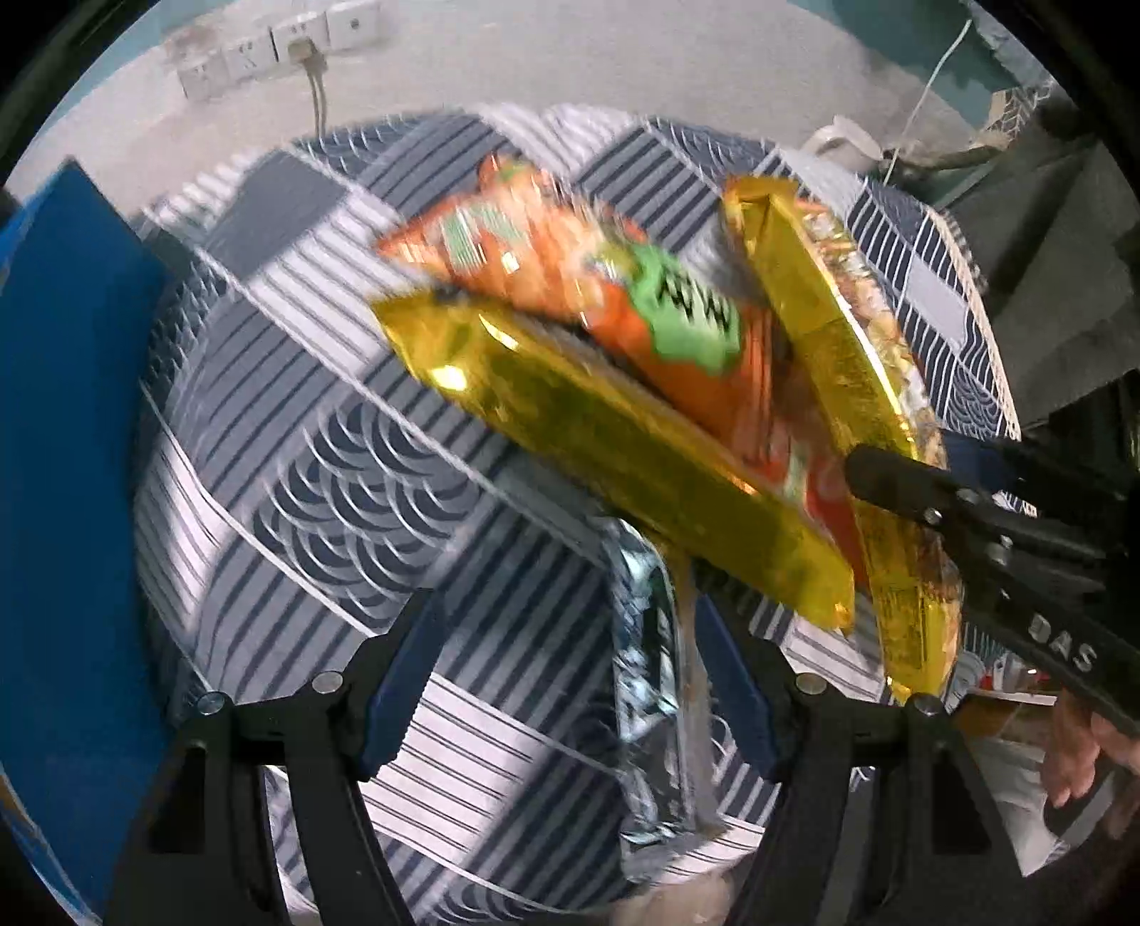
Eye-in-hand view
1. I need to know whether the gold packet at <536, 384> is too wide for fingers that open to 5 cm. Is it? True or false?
False
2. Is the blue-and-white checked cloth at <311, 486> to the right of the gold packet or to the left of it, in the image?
Left
